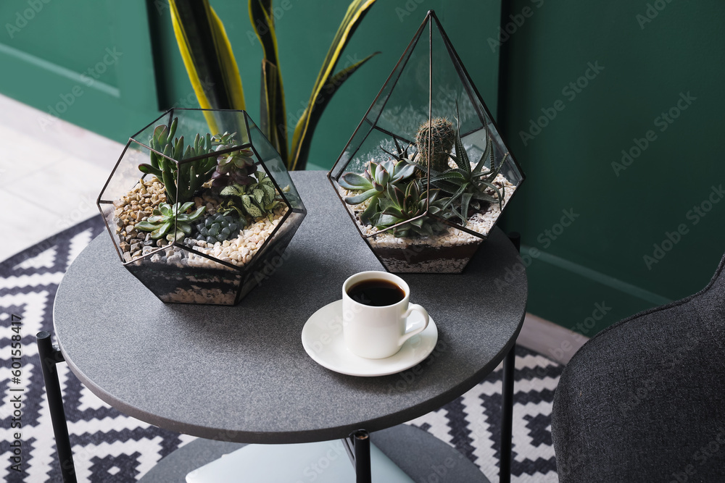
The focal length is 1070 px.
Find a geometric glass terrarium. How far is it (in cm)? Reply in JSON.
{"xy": [425, 163], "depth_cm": 106.1}
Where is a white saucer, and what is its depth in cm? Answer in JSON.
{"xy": [350, 363], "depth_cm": 94.2}
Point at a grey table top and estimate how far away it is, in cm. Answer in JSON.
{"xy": [267, 345], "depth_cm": 97.6}
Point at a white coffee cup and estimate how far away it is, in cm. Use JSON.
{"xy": [378, 319], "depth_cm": 92.2}
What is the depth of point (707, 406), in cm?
95.2
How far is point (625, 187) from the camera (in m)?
1.36
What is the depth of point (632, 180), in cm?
134.6
